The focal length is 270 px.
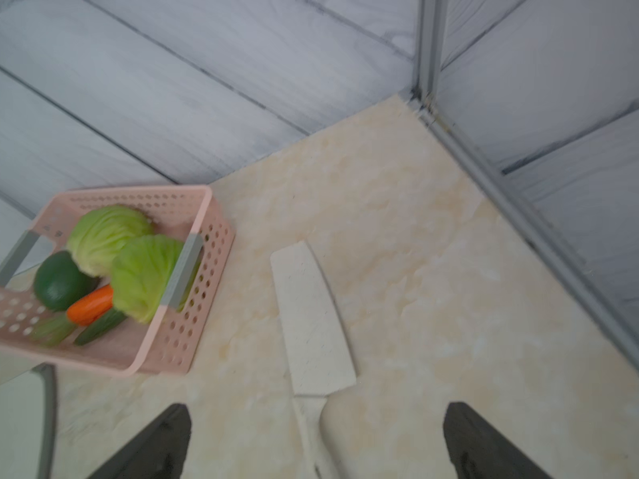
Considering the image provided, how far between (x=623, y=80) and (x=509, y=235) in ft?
0.463

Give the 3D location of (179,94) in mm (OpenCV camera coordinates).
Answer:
(-186, -179, 360)

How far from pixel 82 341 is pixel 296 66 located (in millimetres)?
431

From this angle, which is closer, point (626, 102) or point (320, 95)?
point (626, 102)

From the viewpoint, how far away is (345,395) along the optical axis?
9.93 inches

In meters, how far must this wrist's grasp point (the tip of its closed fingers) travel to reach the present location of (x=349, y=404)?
0.181

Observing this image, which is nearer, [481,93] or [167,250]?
[167,250]

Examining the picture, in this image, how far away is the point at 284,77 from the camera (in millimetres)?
373

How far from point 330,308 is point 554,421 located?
0.673ft

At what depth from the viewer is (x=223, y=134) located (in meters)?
0.408

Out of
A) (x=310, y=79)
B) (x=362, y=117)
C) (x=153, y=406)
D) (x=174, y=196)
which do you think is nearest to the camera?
(x=153, y=406)

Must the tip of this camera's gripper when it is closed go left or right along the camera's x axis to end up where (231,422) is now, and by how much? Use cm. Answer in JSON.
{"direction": "left", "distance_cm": 8.9}

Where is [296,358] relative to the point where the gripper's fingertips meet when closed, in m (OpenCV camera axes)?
(-0.024, 0.063, 0.184)

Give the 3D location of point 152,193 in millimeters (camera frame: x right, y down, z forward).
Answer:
(-214, -54, 344)

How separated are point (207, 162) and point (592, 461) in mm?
523

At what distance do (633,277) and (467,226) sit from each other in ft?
0.506

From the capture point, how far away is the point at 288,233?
35.7 cm

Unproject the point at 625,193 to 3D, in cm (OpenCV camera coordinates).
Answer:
(28.1, -3.9, 25.0)

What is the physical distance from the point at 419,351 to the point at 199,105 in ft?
1.300

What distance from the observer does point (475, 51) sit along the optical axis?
341 mm

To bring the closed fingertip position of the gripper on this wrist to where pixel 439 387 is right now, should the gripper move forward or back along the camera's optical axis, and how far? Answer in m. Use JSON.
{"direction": "forward", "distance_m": 0.145}

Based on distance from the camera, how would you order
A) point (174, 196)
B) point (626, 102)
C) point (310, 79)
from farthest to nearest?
point (310, 79) → point (174, 196) → point (626, 102)

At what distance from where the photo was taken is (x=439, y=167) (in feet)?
1.154

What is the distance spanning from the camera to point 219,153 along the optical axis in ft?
1.395

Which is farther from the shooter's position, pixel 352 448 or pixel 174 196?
pixel 174 196

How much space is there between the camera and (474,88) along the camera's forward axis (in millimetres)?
363

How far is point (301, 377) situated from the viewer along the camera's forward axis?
26.8 centimetres
